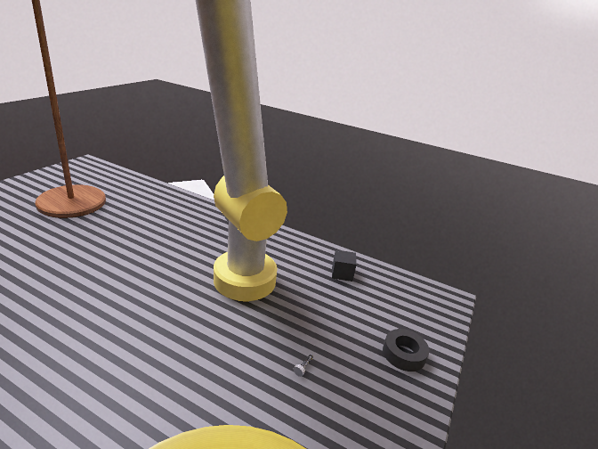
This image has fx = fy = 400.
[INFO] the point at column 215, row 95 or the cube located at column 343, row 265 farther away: the cube located at column 343, row 265
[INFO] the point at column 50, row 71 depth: 67cm
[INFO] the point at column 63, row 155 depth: 75cm
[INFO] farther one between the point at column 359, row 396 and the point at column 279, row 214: the point at column 279, row 214
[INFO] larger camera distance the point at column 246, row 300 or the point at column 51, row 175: the point at column 51, row 175
